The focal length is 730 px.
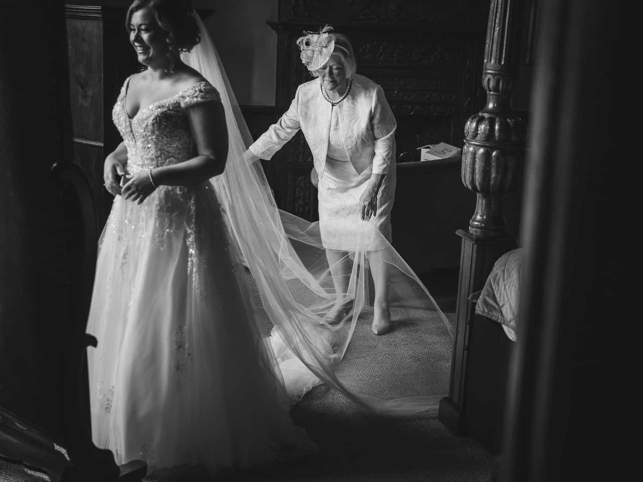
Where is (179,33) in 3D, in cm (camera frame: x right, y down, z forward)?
(-46, -68, 237)

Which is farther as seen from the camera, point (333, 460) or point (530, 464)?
point (333, 460)

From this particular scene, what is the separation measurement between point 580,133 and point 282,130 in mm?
3835

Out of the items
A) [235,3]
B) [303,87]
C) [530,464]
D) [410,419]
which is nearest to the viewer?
[530,464]

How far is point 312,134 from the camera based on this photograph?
3.98 metres

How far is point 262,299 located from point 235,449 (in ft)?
2.20

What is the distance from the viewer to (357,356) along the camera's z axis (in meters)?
3.69

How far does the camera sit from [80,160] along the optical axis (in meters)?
4.40

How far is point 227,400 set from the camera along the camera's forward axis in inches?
96.4

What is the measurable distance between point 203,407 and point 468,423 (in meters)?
1.08

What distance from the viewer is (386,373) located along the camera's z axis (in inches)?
138

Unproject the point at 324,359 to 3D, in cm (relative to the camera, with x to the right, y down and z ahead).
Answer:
(1, 49, 302)

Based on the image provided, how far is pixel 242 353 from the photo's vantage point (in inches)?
99.0

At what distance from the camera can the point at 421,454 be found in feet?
8.97

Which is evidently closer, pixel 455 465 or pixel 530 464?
pixel 530 464

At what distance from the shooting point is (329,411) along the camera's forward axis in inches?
121

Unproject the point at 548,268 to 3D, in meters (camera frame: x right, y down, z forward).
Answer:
(0.07, 0.01, 0.24)

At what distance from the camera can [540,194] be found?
23 centimetres

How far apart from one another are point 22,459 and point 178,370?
548 mm

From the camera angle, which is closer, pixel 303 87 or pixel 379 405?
pixel 379 405

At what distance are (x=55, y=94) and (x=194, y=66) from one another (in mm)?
1510

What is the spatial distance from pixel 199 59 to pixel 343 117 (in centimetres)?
103

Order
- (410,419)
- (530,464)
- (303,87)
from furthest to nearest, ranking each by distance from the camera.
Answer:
1. (303,87)
2. (410,419)
3. (530,464)
